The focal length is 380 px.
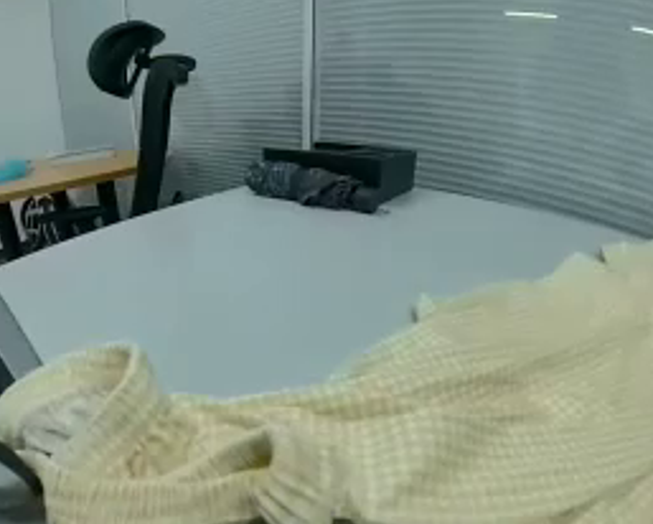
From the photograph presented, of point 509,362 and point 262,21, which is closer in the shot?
point 509,362

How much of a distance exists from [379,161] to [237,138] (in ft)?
2.79

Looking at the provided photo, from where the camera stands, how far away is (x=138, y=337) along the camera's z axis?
0.896ft

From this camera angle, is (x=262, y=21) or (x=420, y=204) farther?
(x=262, y=21)

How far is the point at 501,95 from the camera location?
81.4cm

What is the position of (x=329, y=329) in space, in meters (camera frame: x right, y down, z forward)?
(0.002, 0.053, 0.297)

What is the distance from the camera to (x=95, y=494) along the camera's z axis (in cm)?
11.0

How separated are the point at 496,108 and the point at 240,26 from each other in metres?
0.86

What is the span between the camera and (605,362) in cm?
24.3

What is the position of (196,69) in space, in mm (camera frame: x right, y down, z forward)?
(-474, -730, 1357)

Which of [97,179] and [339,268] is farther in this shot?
[97,179]

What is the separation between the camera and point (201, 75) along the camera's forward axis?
4.429 feet

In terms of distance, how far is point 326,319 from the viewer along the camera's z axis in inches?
12.25

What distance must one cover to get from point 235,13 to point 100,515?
142.4 centimetres

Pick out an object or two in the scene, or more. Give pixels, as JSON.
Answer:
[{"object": "fabric", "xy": [285, 517]}]

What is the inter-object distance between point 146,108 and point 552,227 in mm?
799

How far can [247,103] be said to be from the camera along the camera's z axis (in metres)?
1.26

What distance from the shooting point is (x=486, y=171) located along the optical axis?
0.88m
